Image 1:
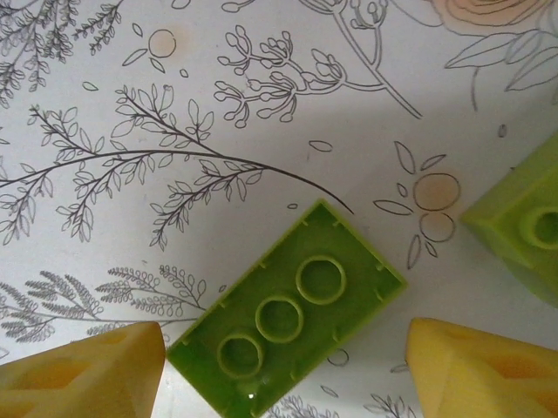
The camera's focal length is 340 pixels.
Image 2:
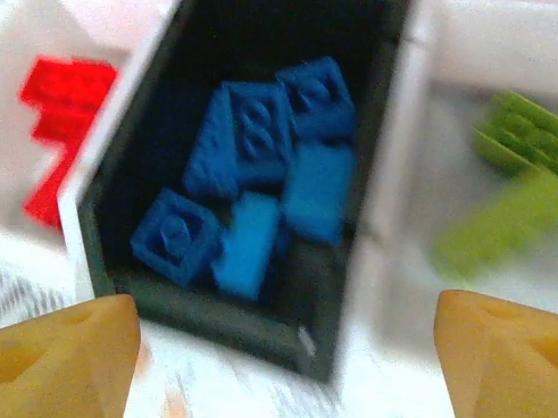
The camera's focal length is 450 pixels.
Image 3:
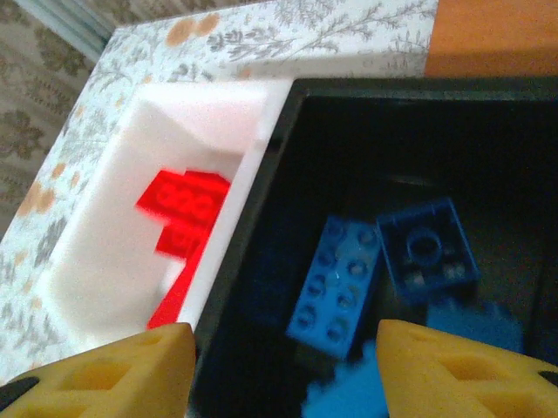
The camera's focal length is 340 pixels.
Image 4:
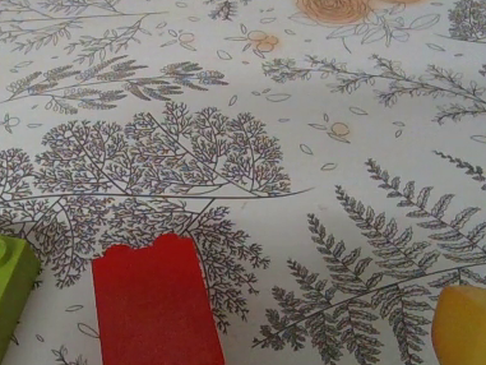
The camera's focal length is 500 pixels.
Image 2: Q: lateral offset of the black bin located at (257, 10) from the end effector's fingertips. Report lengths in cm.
1.3 cm to the left
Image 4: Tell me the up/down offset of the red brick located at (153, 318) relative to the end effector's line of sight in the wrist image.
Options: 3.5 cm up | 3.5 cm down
3.5 cm down
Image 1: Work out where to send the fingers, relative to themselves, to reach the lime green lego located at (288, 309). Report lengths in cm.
0.1 cm to the right; 0.7 cm up; 0.4 cm forward
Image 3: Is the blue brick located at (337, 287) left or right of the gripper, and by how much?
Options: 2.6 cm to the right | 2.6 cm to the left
2.6 cm to the right
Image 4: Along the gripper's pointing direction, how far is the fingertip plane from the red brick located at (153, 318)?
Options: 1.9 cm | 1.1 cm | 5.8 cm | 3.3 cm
3.3 cm
